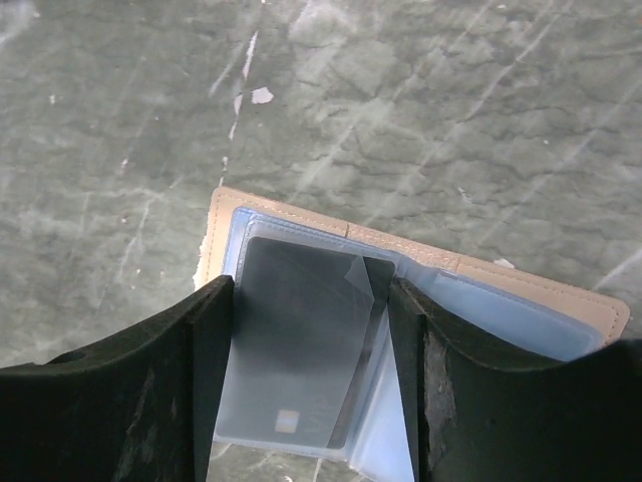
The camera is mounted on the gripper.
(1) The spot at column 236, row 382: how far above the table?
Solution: 0.027 meters
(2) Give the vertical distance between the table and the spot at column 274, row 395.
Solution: 0.021 meters
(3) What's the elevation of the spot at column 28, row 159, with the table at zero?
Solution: 0.000 meters
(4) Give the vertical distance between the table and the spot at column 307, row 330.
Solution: 0.018 meters
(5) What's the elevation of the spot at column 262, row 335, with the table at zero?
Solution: 0.023 meters
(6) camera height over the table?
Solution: 0.149 meters
